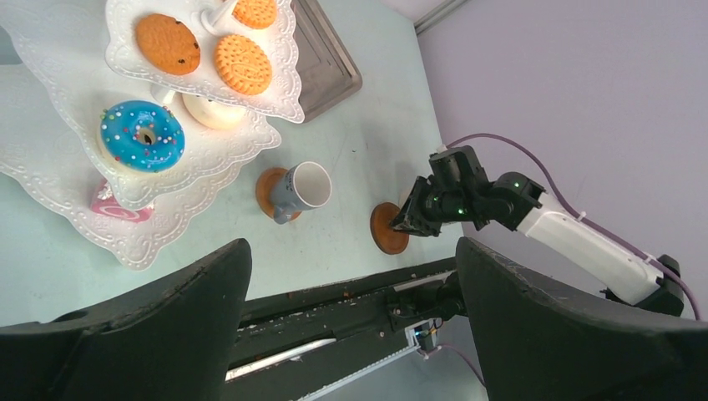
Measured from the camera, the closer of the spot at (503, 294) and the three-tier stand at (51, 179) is the spot at (503, 294).
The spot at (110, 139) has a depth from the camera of 11.6 inches.
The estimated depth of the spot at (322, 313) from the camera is 23.2 inches.
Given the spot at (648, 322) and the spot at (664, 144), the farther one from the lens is the spot at (664, 144).
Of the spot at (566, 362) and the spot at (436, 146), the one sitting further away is the spot at (436, 146).
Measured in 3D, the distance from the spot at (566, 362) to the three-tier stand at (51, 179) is 18.9 inches.
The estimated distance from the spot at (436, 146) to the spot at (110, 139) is 32.3 inches.
